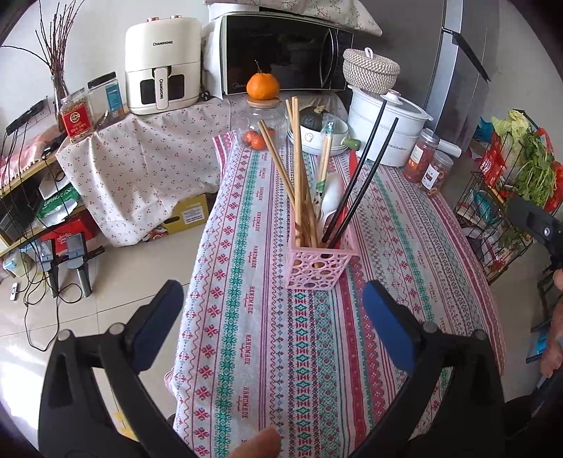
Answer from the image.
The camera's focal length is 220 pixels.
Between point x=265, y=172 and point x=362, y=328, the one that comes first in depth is point x=362, y=328.
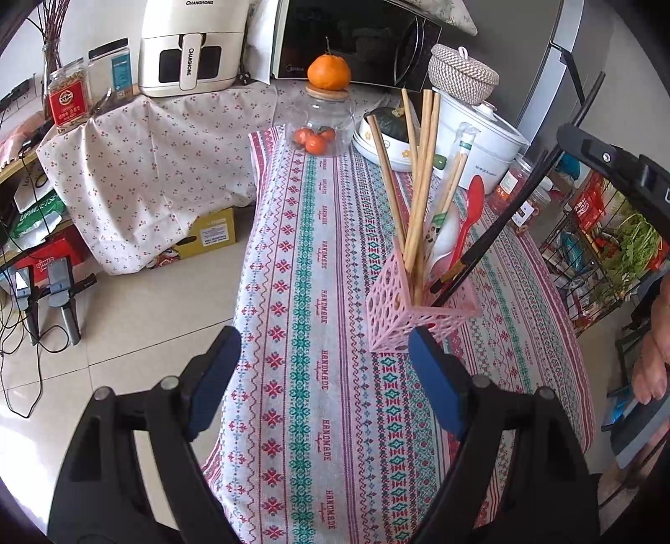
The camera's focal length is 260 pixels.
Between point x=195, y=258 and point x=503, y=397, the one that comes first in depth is point x=503, y=397.
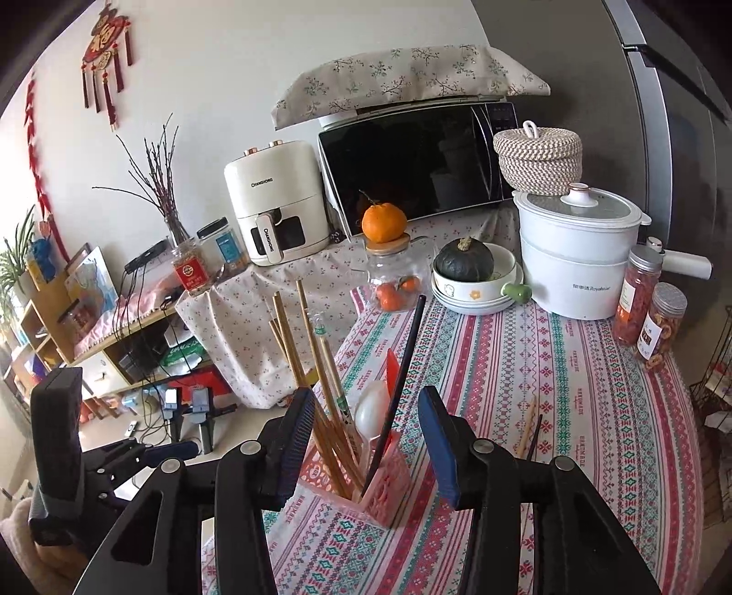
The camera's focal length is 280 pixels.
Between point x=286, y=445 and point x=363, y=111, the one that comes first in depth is point x=286, y=445.
